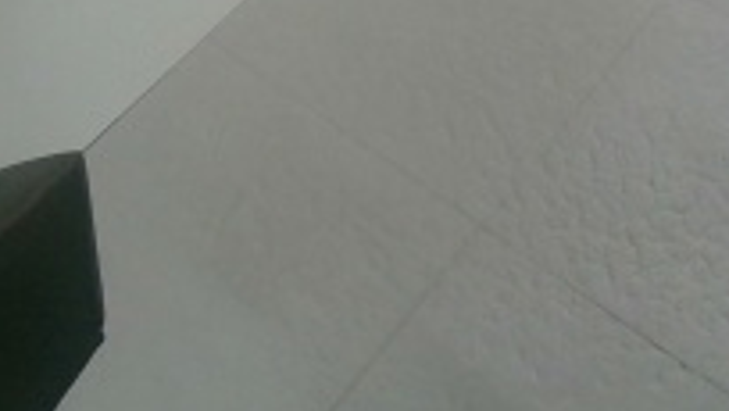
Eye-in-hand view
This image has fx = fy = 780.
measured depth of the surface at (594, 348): 17.1 cm
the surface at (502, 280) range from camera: 18.0 cm
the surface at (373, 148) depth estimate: 20.0 cm
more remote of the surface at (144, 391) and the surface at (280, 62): The surface at (280, 62)
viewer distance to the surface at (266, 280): 18.8 cm
